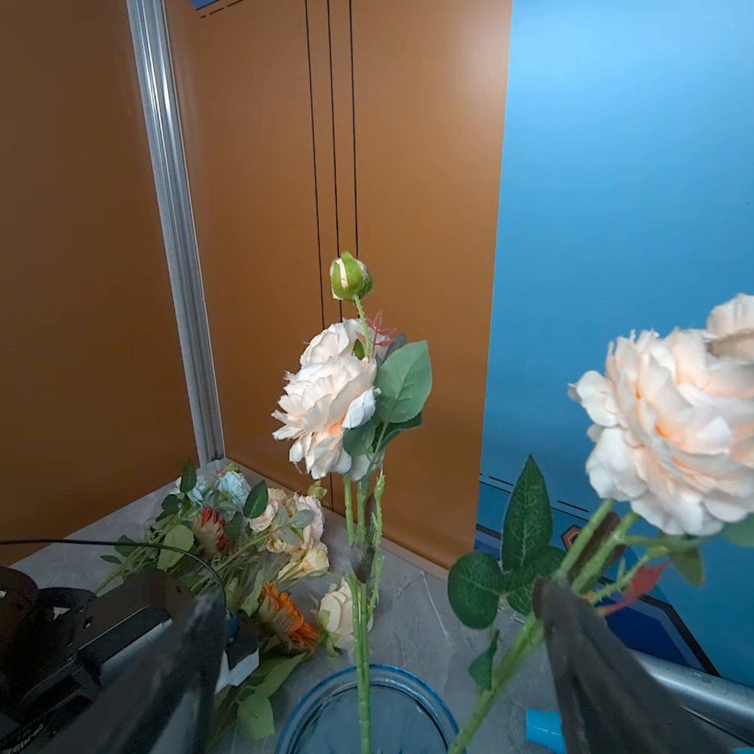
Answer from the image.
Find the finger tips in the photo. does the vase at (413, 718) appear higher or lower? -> In the photo, the vase at (413, 718) appears lower than the finger tips.
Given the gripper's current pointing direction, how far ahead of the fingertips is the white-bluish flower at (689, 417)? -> 6.4 centimetres from the fingertips.
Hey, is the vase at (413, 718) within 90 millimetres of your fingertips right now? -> nope
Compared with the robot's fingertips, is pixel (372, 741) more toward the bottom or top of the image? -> Pixel (372, 741) is closer to the bottom edge than the robot's fingertips.
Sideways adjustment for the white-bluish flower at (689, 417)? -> Approximately 10.6 centimetres to the right.
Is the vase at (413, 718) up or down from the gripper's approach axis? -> Move down.
